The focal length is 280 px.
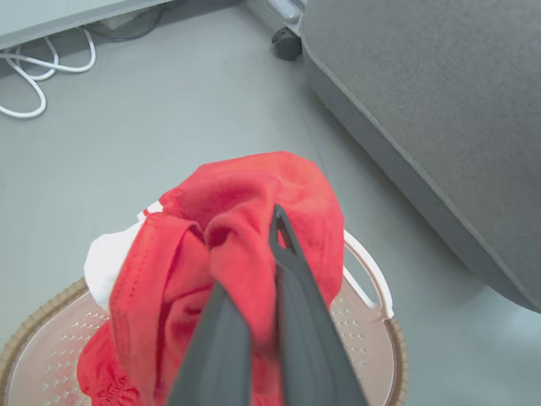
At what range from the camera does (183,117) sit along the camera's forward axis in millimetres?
478

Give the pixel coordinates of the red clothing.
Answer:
(248,186)

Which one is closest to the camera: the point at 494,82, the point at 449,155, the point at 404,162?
the point at 494,82

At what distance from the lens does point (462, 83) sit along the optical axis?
270mm

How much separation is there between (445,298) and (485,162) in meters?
0.238

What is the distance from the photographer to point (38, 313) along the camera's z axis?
0.205m

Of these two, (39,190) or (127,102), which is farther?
(127,102)

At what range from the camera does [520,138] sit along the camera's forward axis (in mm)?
252

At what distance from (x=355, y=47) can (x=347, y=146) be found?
196 mm

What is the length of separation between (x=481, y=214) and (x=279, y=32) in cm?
48.7

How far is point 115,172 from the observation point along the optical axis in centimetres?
42.0

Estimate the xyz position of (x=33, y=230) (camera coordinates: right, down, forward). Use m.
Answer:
(-0.323, 0.038, 0.368)

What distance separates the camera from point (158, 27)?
54.6 centimetres

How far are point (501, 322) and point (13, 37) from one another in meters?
0.873

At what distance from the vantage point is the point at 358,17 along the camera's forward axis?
1.070 ft

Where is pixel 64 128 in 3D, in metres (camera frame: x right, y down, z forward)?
(-0.329, -0.119, 0.429)

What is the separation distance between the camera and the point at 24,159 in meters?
0.400

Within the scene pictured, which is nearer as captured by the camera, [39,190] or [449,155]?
[449,155]
